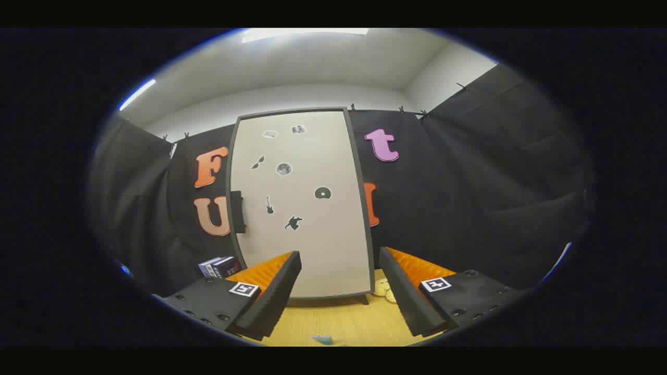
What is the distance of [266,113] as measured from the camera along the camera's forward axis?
0.490 m

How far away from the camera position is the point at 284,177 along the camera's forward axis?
468 mm

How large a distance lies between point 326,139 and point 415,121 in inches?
32.64

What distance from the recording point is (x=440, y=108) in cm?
85.7

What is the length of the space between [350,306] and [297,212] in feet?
1.519

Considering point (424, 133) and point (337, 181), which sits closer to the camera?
point (337, 181)

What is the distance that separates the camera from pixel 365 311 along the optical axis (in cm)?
47.4

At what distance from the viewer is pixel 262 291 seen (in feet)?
0.246

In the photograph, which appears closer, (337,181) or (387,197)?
(337,181)

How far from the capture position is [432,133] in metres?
0.942

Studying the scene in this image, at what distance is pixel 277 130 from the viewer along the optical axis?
0.484 meters

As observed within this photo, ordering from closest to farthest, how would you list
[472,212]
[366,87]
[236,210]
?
[236,210]
[472,212]
[366,87]

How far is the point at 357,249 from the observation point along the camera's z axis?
0.464m

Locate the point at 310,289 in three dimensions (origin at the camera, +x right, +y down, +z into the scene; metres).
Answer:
(-0.084, 0.343, 0.452)

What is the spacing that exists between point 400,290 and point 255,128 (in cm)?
58.9

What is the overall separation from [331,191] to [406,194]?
1.927 feet

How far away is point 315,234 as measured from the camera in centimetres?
46.0

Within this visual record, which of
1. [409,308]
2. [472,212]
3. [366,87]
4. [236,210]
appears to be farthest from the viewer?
[366,87]

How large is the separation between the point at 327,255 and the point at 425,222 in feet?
2.266

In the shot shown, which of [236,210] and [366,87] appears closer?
[236,210]

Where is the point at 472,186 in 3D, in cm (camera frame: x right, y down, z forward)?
(76.5, -4.9, 74.7)

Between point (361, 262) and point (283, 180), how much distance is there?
35.3 centimetres

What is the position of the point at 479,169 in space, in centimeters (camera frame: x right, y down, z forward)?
(78.8, -15.8, 69.8)
